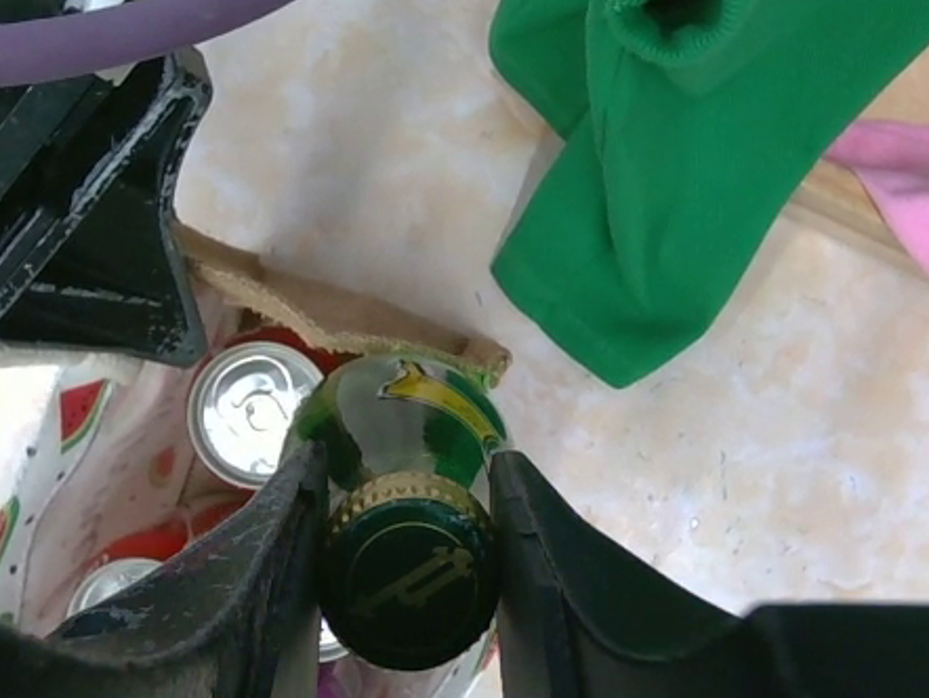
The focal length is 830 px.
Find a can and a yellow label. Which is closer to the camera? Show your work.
Can: at (255, 385), depth ≈ 30.1 cm
Yellow label: at (413, 385), depth ≈ 15.9 cm
Depths: 15.9 < 30.1
Closer: yellow label
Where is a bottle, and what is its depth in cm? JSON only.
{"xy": [408, 432], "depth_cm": 14.7}
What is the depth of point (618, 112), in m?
0.286
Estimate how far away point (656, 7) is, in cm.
17.1
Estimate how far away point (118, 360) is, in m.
0.277
